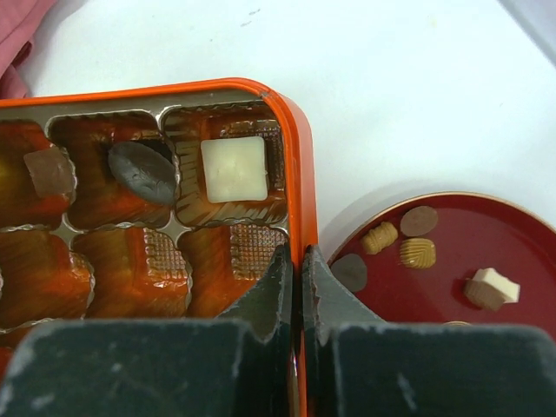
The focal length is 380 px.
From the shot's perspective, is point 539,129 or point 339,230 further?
point 539,129

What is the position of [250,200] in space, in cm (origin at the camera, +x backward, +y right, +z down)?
(-15.4, -1.1, -0.3)

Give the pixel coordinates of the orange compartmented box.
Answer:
(308, 208)

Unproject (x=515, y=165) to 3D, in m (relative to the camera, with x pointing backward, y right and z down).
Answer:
(-0.368, 0.244, -0.044)

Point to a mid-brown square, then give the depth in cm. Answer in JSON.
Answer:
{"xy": [49, 171], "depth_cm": 17.4}

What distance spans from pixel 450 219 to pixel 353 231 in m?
0.105

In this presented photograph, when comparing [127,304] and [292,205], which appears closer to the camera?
[292,205]

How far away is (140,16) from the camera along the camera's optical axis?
1.193 ft

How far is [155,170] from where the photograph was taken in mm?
160

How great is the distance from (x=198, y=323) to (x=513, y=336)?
1.12 inches

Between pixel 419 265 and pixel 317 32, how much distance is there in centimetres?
24.9

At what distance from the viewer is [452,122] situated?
14.61 inches

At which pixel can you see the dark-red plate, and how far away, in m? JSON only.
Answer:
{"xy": [545, 261], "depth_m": 0.347}

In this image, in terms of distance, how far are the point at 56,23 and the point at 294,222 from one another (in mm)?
358

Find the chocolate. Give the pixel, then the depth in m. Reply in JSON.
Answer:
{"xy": [234, 168], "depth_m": 0.151}

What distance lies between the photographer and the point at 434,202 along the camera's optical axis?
1.092 feet

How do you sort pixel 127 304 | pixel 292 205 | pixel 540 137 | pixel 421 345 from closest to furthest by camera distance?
pixel 421 345
pixel 292 205
pixel 127 304
pixel 540 137

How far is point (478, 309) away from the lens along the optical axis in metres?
0.334

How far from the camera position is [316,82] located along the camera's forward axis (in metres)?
0.366

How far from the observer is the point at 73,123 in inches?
5.81

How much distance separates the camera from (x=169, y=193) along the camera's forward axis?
161mm
